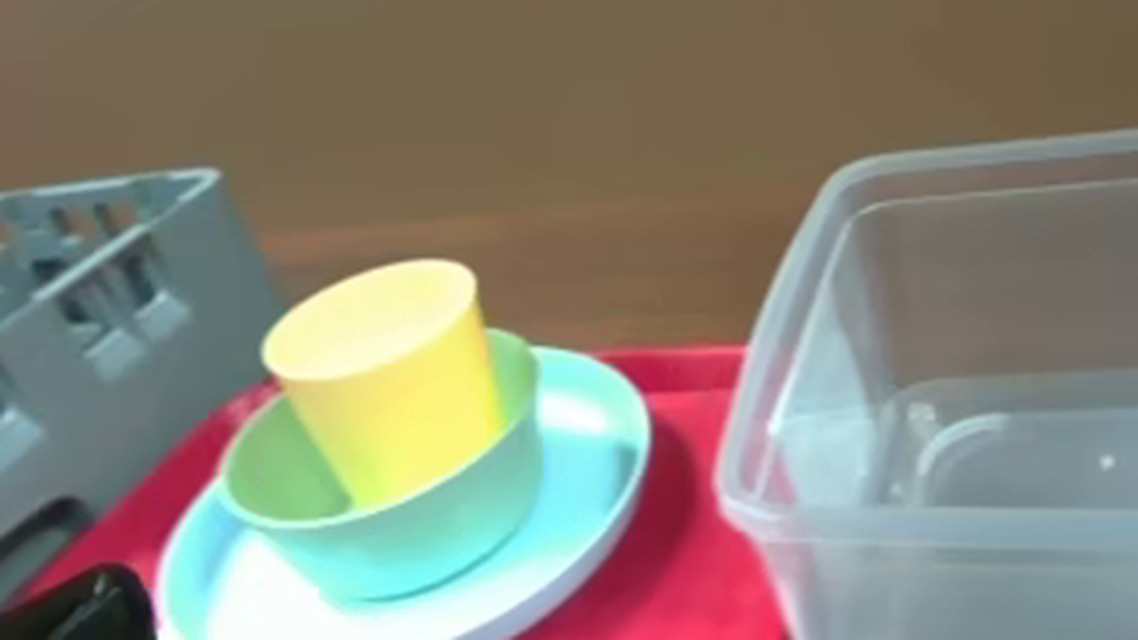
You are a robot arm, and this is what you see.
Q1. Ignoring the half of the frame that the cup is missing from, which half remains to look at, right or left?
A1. left

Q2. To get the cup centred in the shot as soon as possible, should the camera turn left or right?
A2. left

